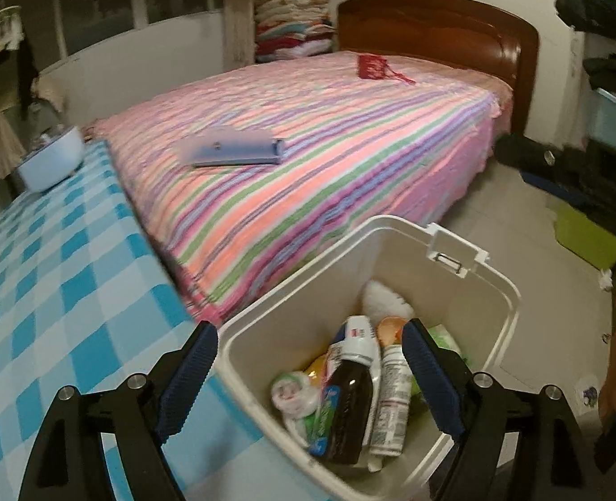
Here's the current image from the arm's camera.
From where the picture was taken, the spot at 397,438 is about 0.177 metres away.
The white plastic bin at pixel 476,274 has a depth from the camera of 0.218 metres.
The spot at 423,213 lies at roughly 0.633 metres from the camera.
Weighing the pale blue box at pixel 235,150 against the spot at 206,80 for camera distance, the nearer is the pale blue box at pixel 235,150.
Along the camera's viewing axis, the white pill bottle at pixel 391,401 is 0.200 metres out.
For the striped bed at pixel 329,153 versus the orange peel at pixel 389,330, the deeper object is the striped bed.
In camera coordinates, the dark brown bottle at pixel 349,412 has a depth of 0.190 metres.
